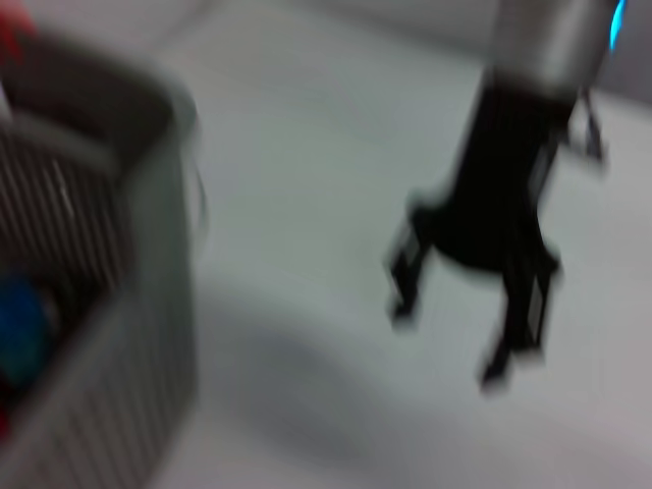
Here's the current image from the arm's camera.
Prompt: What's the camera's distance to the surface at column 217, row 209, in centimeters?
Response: approx. 54.3 centimeters

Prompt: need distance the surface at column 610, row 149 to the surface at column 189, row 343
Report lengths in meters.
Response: approx. 0.514 meters

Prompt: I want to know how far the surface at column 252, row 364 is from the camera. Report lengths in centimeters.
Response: approx. 43.7 centimeters

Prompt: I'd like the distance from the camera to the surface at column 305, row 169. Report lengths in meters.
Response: approx. 0.591 meters

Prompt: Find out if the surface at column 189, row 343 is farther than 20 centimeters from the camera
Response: yes

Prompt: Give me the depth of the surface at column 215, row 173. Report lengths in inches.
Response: approx. 22.7 inches

